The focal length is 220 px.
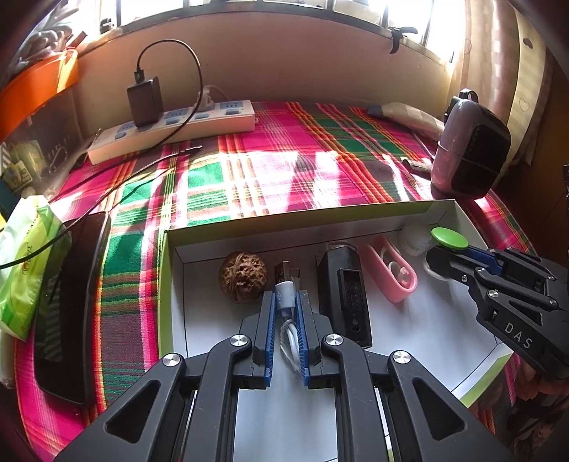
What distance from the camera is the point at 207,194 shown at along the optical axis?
0.184 meters

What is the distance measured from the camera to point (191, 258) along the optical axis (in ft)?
0.445

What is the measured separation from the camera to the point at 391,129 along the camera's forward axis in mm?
345

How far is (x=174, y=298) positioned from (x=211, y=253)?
0.039m

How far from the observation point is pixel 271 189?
0.635ft

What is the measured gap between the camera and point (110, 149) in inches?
8.40

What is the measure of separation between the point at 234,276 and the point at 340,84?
1.561 feet

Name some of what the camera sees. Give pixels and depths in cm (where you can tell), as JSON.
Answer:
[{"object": "white USB cable", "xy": [285, 297]}, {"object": "white box", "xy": [302, 216], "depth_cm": 13.2}, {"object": "walnut", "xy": [243, 277], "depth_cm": 11.3}, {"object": "green lid", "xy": [450, 237], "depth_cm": 13.1}, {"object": "pink clip", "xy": [389, 270], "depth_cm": 13.0}, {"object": "plaid cloth", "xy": [285, 170], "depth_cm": 21.3}]

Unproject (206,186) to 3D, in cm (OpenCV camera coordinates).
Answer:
(-7.3, -5.2, 19.1)

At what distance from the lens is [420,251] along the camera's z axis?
0.513 ft

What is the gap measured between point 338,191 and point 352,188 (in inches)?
0.75

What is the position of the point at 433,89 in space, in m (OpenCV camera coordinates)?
(0.421, -0.430, 0.395)

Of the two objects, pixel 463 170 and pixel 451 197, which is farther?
pixel 451 197

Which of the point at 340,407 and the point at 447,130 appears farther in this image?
the point at 447,130

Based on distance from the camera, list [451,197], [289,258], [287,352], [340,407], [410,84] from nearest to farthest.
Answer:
[340,407] < [287,352] < [289,258] < [451,197] < [410,84]

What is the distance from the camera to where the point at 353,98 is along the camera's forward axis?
413mm

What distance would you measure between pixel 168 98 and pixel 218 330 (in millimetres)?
428

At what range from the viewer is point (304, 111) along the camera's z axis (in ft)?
1.110
